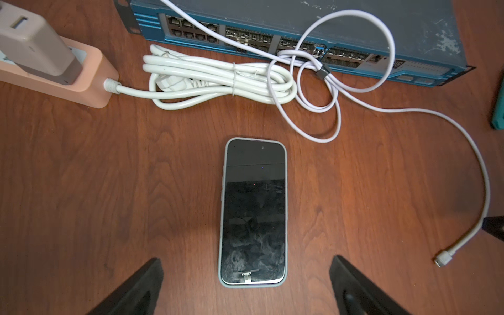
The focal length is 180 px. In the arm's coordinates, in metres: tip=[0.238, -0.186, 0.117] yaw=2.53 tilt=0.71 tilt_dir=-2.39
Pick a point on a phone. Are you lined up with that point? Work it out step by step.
Phone: at (253, 212)
Spot straight below the gripper: (232, 234)
Gap right in the picture ≈ 0.023 m
Gap up in the picture ≈ 0.021 m
Picture right, in the arm's axes = (cos(yaw), sin(yaw)) = (cos(2.53), sin(2.53)) = (-0.819, 0.574)
Picture up, in the arm's axes = (-sin(yaw), cos(yaw)) = (-0.574, -0.819)
Move = gap right * picture right + gap up * picture up = 0.023 * (-0.819, 0.574) + 0.021 * (-0.574, -0.819) = (-0.031, -0.004) m
Goal = tip + move = (0.238, -0.186) + (-0.031, -0.004) = (0.207, -0.190) m
Length of the move = sqrt((-0.031)^2 + (-0.004)^2) = 0.031 m
Lined up (within 0.02 m)? 0.031 >= 0.02, so no
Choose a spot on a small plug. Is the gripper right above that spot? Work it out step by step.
Small plug: at (442, 258)
Spot straight below the gripper: (232, 234)
Gap right in the picture ≈ 0.278 m
Gap up in the picture ≈ -0.036 m
Picture right, in the arm's axes = (cos(yaw), sin(yaw)) = (cos(2.53), sin(2.53)) = (-0.819, 0.574)
Picture up, in the arm's axes = (-sin(yaw), cos(yaw)) = (-0.574, -0.819)
Move = gap right * picture right + gap up * picture up = 0.278 * (-0.819, 0.574) + (-0.036) * (-0.574, -0.819) = (-0.207, 0.189) m
Goal = tip + move = (0.238, -0.186) + (-0.207, 0.189) = (0.031, 0.003) m
Length of the move = sqrt((-0.207)^2 + 0.189^2) = 0.280 m
Lined up (within 0.02 m)? 0.280 >= 0.02, so no
